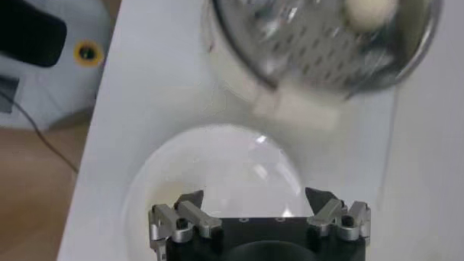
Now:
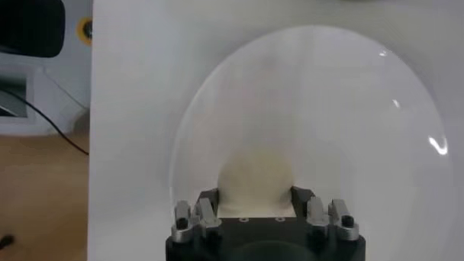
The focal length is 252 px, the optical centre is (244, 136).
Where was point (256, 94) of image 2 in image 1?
[190, 157]
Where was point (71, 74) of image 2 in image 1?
[60, 85]
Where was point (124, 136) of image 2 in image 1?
[102, 169]
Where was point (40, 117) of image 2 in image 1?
[22, 115]
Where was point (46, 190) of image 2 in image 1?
[10, 178]
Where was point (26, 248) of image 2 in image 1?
out of view
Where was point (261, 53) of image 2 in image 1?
[196, 135]
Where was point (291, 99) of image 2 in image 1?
[212, 163]
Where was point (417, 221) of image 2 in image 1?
hidden
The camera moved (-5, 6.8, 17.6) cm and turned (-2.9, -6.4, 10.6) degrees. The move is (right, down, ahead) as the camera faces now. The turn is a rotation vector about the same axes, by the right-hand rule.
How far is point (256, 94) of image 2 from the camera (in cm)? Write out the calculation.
Match in image 1: (190, 157)
Lens distortion: small
Without the rotation = (190, 157) rotated by (2.9, 6.4, -10.6) degrees = (222, 151)
Shift in y = 151 - 94 = 57 px
Pixels from centre = 151 - 136 = 15 px
Depth = (focal length × move down - pixels from centre × move ahead) / shift = (252 × 6.8 - 15 × 17.6) / 57 = (1713.6 - 264) / 57 = 1449.6 / 57 = 25.4 cm
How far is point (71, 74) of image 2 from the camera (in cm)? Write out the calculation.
Match in image 1: (60, 85)
Lens distortion: small
Without the rotation = (60, 85) rotated by (2.9, 6.4, -10.6) degrees = (92, 106)
Shift in y = 106 - 74 = 32 px
Pixels from centre = 106 - 136 = -30 px
Depth = (focal length × move down - pixels from centre × move ahead) / shift = (252 × 6.8 - (-30) × 17.6) / 32 = (1713.6 - (-528)) / 32 = 2241.6 / 32 = 70.0 cm
